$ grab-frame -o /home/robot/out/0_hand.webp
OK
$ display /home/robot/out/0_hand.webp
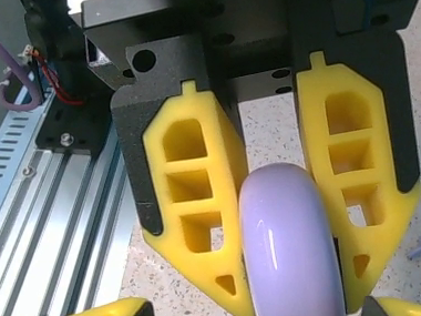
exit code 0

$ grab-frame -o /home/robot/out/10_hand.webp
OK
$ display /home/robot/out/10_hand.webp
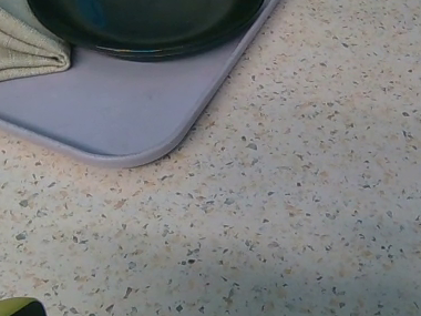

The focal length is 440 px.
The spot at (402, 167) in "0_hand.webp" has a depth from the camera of 10.0cm.
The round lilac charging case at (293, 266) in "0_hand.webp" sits 8.6cm from the camera.
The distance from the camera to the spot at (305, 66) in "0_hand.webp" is 10.1cm.
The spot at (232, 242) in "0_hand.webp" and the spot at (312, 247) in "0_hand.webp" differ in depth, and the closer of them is the spot at (312, 247) in "0_hand.webp".
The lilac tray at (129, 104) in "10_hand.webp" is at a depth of 23.7cm.
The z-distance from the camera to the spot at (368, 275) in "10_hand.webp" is 17.5cm.
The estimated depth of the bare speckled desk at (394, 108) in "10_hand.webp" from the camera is 23.6cm.
